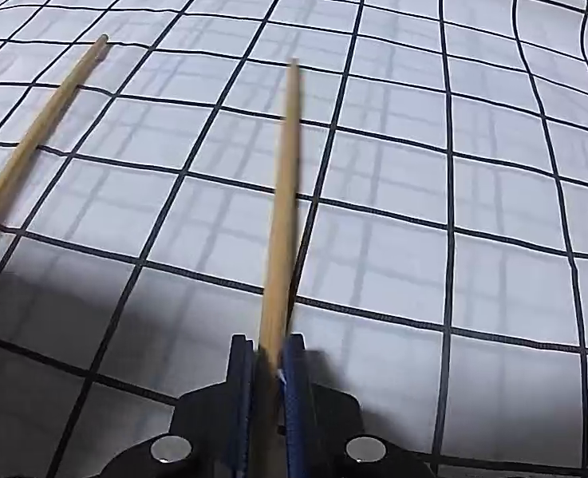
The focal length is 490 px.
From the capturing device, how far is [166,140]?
181 millimetres

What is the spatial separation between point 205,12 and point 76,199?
143 mm

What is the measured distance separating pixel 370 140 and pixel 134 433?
134mm

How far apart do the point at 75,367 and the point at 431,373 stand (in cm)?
10.0

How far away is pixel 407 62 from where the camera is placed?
0.225m

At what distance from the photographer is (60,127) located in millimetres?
184

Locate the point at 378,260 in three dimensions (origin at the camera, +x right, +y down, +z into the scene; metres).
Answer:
(0.027, 0.007, 0.153)

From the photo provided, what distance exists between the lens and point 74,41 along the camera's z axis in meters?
0.227

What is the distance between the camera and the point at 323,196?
0.551 feet

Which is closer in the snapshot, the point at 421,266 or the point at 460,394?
the point at 460,394

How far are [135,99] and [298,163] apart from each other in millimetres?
80

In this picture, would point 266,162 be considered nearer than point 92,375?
No

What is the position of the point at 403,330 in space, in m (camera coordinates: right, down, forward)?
(0.032, 0.026, 0.138)

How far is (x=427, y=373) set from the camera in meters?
0.130

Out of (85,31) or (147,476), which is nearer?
(147,476)

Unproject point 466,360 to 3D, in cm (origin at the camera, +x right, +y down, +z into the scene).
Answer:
(5.0, 3.5, 13.3)

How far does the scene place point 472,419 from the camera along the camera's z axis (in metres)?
0.122

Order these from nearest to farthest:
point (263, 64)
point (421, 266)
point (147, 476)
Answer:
point (147, 476) → point (421, 266) → point (263, 64)

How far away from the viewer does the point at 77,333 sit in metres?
0.131

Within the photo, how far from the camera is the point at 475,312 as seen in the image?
0.467ft

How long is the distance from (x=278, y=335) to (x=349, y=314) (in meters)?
0.022

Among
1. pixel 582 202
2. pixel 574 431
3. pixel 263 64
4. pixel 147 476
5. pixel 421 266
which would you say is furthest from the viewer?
pixel 263 64

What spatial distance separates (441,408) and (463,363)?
1.6 centimetres
